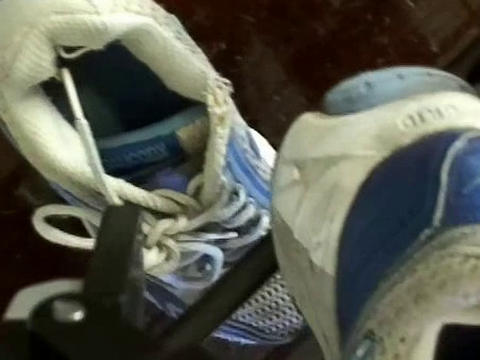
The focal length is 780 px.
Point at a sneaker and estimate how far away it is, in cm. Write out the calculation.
Pixel: (106, 89)
Edge pixels: (27, 161), (185, 32)
Size in the image = √((185 - 27)² + (161 - 32)²) = 204 px
Actual size ≈ 8.5 cm
Depth = focal length · actual size / size in the image = 780 · 8.5 / 204 = 32.5 cm
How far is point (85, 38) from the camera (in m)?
0.286
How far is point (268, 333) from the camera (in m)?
0.410
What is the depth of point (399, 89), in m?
0.250
